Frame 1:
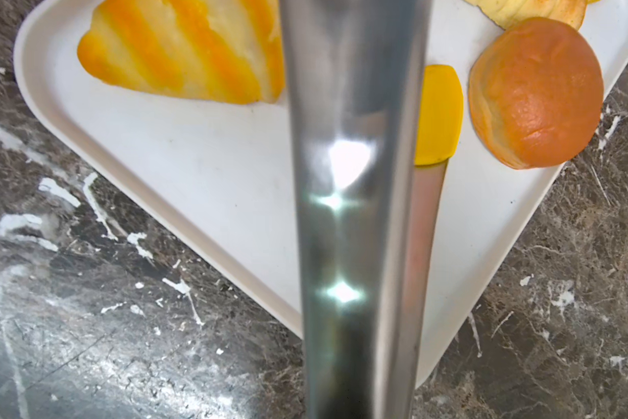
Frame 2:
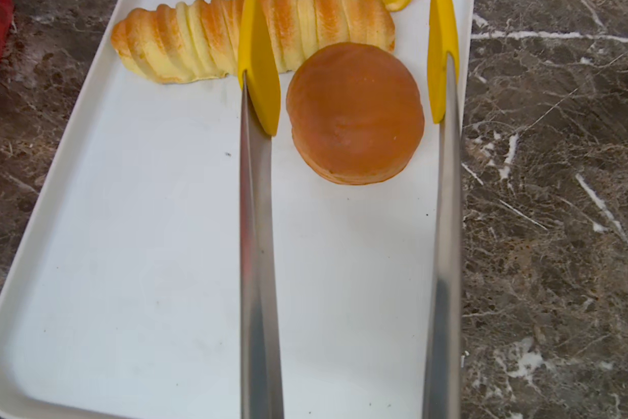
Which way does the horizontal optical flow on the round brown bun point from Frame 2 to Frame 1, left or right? right
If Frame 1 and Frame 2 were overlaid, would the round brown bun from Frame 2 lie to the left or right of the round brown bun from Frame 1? left
